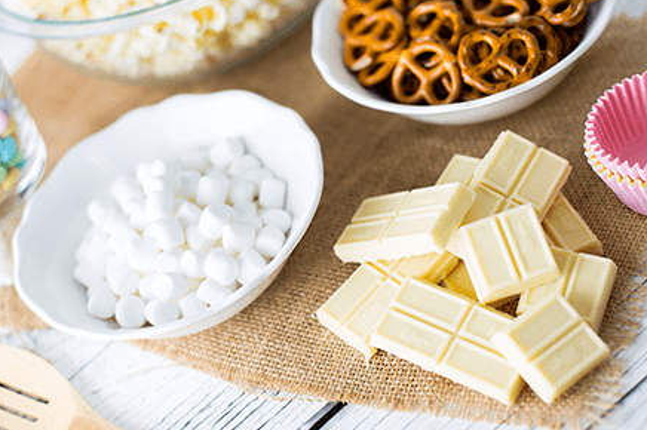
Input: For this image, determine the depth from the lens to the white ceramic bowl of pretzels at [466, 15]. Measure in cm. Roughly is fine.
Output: Roughly 50 centimeters from the viewpoint.
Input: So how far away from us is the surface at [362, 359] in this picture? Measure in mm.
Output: 441 millimeters or so.
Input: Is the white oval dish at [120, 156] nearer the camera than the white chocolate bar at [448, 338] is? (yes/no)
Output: no
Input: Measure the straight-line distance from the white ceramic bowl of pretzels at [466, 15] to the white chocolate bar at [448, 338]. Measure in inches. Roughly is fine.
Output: My estimate is 7 inches.
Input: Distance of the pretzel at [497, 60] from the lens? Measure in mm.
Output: The camera is 475 millimeters from the pretzel at [497, 60].
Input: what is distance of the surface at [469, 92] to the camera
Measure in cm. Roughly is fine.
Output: Its depth is about 49 centimeters.
